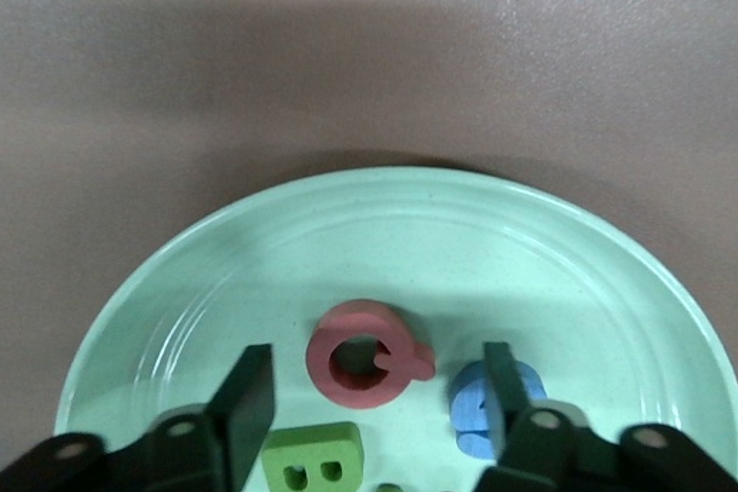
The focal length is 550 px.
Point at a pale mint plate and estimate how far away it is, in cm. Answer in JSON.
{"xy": [485, 257], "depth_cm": 16.1}
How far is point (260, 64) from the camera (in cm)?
15.3
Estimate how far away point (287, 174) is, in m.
0.161
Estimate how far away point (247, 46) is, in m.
0.152
